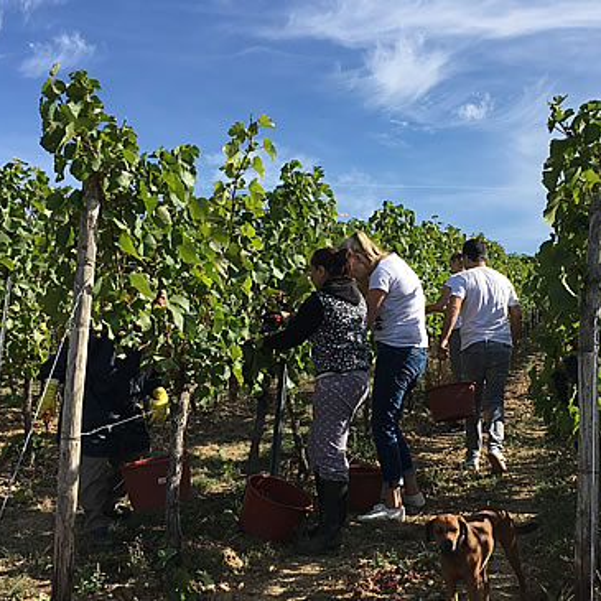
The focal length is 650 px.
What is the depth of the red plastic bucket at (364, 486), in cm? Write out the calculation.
Edge pixels: (366, 463), (362, 514)
True size ≈ 37.8 cm
Size in pixels = √((366 - 362)² + (514 - 463)²) = 51 px
Distance from the camera = focal length · true size / size in pixels = 650 · 37.8 / 51 = 481.8 cm
